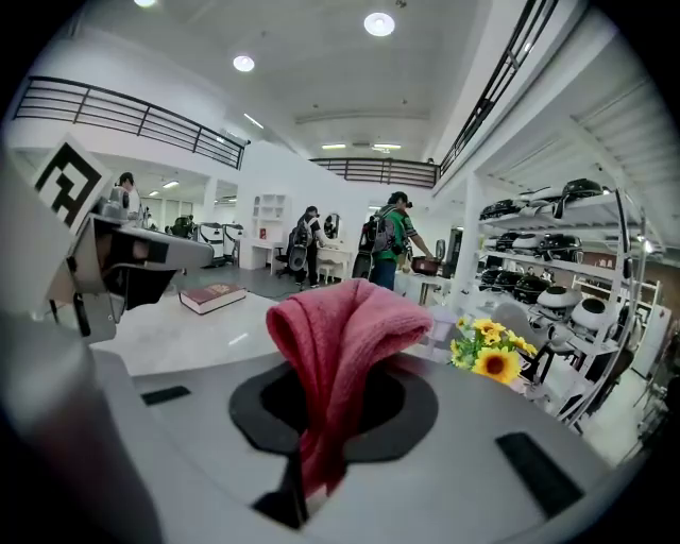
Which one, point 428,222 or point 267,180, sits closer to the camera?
point 267,180

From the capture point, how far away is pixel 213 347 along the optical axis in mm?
313

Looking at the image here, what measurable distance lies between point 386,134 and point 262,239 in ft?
16.45

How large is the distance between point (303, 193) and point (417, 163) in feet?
11.05

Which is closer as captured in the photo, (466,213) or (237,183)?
(466,213)

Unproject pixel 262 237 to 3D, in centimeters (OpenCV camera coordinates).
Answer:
(-185.7, -68.4, 361.2)

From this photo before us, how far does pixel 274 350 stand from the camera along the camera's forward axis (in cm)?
36.5

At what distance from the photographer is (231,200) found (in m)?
3.75

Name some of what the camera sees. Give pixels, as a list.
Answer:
- cloth [342, 336]

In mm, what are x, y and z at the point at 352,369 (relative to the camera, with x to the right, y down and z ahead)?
(5, 45, 63)

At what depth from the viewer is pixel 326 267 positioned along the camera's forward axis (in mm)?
3317

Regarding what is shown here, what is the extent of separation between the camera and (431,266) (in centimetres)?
179.7

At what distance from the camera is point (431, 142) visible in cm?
398.1

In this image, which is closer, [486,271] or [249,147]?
[486,271]

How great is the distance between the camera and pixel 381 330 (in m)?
0.07

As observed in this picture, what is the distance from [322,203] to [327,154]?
3.20 m

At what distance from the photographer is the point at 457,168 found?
2223 mm

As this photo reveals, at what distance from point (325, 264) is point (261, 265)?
66.02 inches
